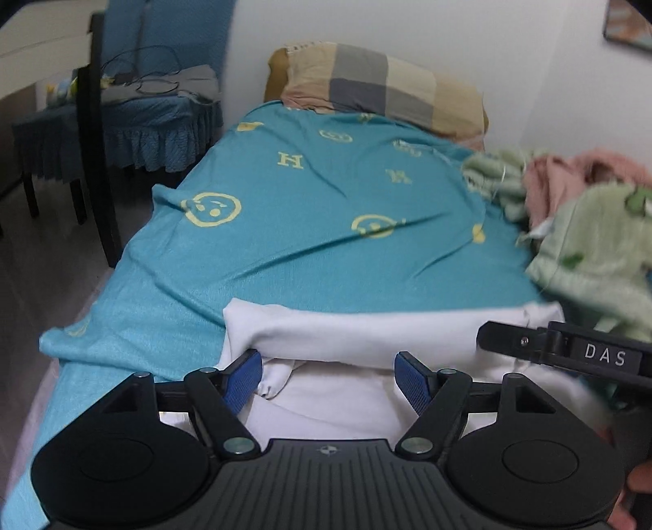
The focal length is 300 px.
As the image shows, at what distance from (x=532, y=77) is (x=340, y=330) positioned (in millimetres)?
1449

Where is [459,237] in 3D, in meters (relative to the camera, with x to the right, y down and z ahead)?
(0.182, -0.066, 0.393)

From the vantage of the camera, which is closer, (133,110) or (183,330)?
(183,330)

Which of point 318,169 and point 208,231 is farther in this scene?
point 318,169

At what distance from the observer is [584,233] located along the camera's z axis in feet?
1.114

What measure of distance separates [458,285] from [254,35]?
1141 millimetres

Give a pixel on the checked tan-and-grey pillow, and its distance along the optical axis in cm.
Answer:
[382,87], 76.3 cm

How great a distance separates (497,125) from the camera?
1.032m

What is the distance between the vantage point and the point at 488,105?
978 millimetres

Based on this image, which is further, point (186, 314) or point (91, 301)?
point (91, 301)

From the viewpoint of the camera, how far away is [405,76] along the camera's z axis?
0.778m

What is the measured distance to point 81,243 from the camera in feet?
2.453

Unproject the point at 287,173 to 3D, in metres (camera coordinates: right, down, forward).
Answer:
(-0.061, -0.166, 0.429)

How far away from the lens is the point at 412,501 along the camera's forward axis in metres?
0.043

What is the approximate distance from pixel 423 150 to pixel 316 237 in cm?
54.1

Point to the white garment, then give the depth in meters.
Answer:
[366,330], 0.164 meters

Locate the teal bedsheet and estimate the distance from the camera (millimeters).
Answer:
(305, 228), 323 millimeters

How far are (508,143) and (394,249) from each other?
1.206m

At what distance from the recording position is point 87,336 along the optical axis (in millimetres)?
184

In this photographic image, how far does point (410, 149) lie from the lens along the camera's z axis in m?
0.665
